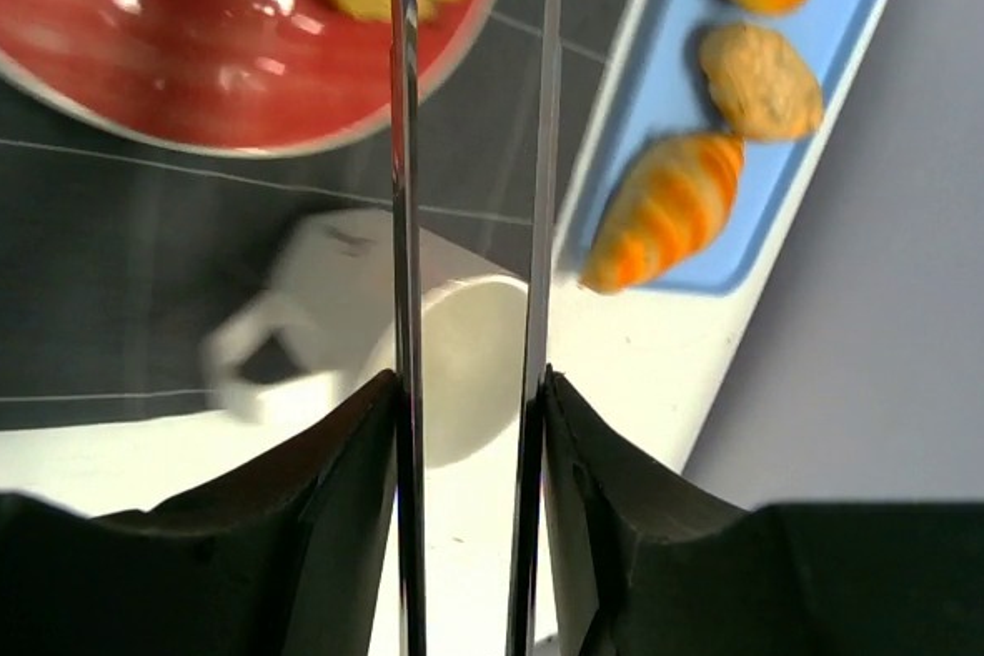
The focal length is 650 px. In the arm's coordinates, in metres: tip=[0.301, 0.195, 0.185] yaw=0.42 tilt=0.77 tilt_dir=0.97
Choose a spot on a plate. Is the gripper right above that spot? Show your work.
Plate: pixel (132, 62)
Going straight down, the gripper lands at: (218, 195)
Gap right in the picture: about -0.022 m
Gap up in the picture: about 0.055 m
Picture right, in the arm's axes = (cos(yaw), sin(yaw)) = (cos(0.42), sin(0.42)) = (0.913, 0.408)
Picture up, in the arm's axes = (-sin(yaw), cos(yaw)) = (-0.408, 0.913)
Move = gap right * picture right + gap up * picture up = -0.022 * (0.913, 0.408) + 0.055 * (-0.408, 0.913) = (-0.043, 0.041) m
Target = tip + move = (0.301, 0.195) + (-0.043, 0.041) = (0.258, 0.236) m
Distance to move = sqrt((-0.043)^2 + 0.041^2) = 0.059 m
Lined up (within 0.02 m)? 0.059 >= 0.02, so no
